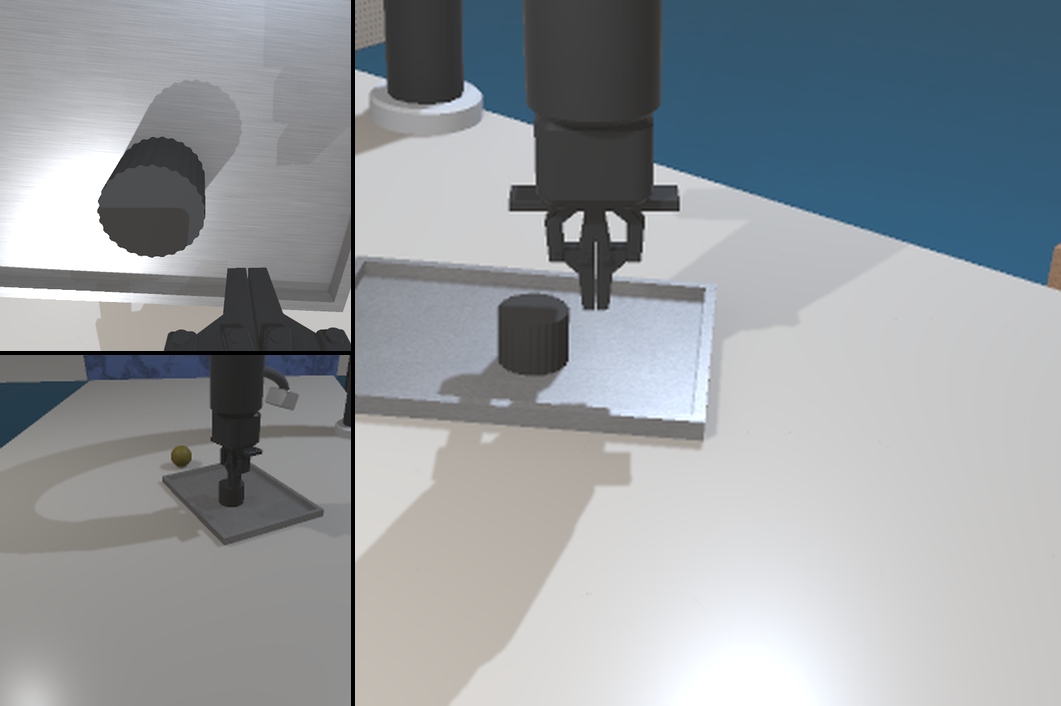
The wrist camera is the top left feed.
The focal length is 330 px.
Does aligning the hand with the cap near <154, 198> involve moving right?
=> No
In the wrist camera, up or down from the end effector centerline, how far is the cap near <154, 198>, in mm? Positive means up.
=> 27
